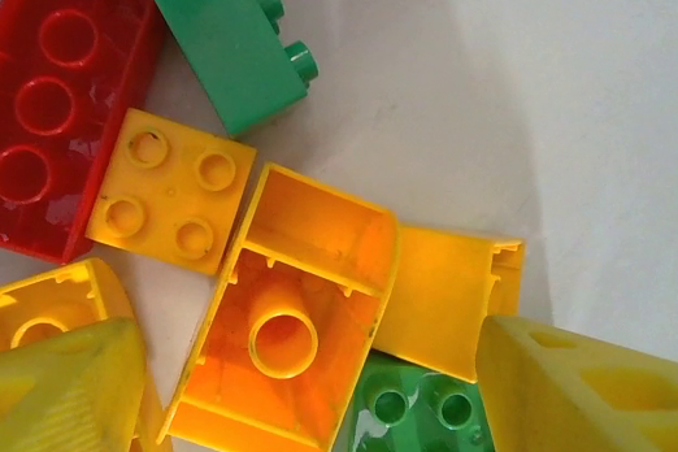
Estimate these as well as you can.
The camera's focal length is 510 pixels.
If you stuck a marker halfway between the upturned orange brick located at x=282, y=337 and the green brick located at x=412, y=420, which side of the marker would the green brick located at x=412, y=420 be on, right or left?
right

After swapping the positions of the green brick located at x=412, y=420 and the yellow square brick located at x=173, y=186 in an editor, which side of the yellow square brick located at x=173, y=186 is the green brick located at x=412, y=420 on, right or left?
left

Of the upturned orange brick located at x=282, y=337 or the yellow square brick located at x=173, y=186, which would a right-moving sweep hit last?
the upturned orange brick

